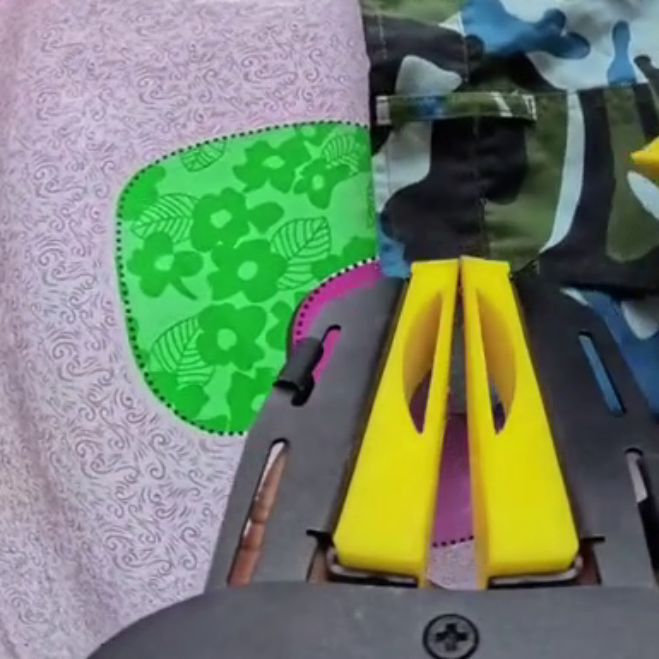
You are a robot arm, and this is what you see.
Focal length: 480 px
**What's the z-distance of the spot at 646,94 from the camera? A rough figure will do.**
Approximately 6 in.

**please estimate depth for the spot at 118,421
A rough figure will do.**
The depth is 7 in.

**What's the range from the camera to the spot at 245,47? A rough figure will do.**
7 in.

**How distant is the spot at 245,47 from the spot at 451,538? A rough figure will do.**
Roughly 8 in in a straight line.

**What's the z-distance of the spot at 43,153 from the camera? A rough figure will do.**
7 in.

